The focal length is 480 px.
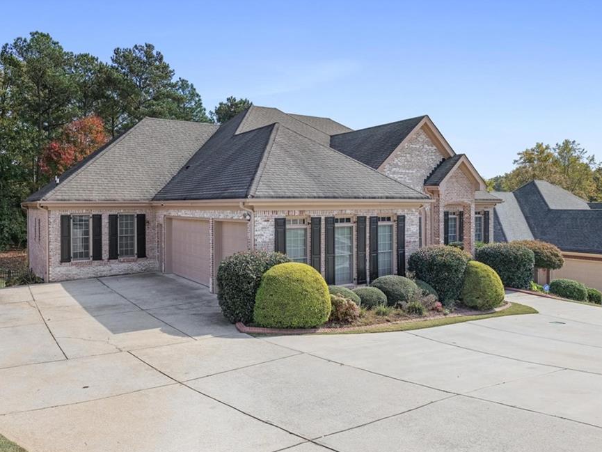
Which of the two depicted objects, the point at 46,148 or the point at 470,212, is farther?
the point at 46,148

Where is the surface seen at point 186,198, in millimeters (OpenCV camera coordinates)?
(-4190, -991, 17553)

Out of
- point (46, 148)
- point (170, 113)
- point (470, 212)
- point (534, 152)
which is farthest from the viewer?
point (534, 152)

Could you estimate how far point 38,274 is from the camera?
66.8 ft

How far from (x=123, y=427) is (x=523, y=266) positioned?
17696 millimetres

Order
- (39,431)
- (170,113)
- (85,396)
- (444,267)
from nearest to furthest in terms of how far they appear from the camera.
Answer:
(39,431), (85,396), (444,267), (170,113)

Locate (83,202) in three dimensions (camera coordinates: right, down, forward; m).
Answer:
(-8.53, -0.93, 18.74)

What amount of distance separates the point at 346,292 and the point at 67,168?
27.6 metres

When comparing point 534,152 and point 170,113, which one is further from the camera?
point 534,152

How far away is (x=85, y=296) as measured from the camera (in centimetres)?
1574

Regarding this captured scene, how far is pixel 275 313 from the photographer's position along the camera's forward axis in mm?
11743

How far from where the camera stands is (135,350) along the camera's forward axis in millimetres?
9976

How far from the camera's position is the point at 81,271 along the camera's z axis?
19055mm

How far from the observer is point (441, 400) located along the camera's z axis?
750 cm

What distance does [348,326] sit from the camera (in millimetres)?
12439

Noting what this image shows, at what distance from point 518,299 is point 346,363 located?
11380 mm

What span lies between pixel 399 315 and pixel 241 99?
38.2 meters

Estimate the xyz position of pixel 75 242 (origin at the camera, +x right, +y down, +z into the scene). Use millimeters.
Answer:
(-8945, 662, 18984)

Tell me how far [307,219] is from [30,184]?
93.0 ft

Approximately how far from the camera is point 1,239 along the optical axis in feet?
111

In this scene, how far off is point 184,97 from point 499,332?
38.9m

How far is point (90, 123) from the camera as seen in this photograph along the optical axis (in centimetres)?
3470

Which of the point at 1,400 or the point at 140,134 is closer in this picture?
the point at 1,400
